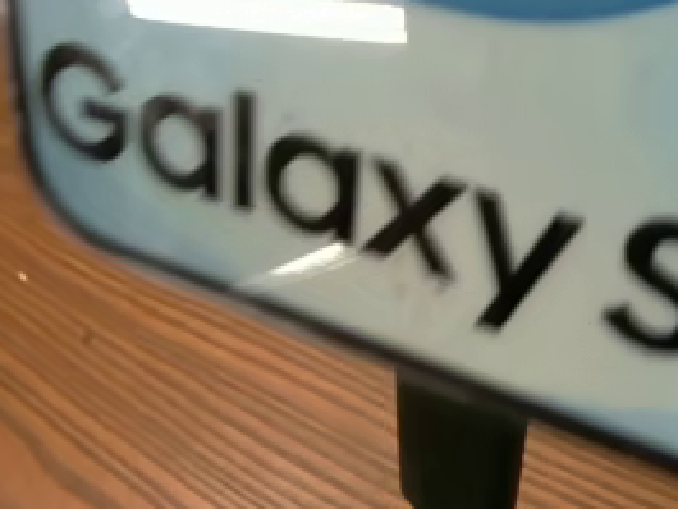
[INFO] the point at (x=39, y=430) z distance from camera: 0.469 metres
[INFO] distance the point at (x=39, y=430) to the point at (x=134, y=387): 0.078 metres
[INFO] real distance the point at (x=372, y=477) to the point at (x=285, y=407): 0.053 metres
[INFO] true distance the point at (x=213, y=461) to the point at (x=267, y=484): 0.033 metres
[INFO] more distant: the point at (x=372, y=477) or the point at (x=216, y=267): the point at (x=372, y=477)
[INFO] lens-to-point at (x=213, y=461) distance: 0.390 metres
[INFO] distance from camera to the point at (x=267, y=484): 0.369 metres
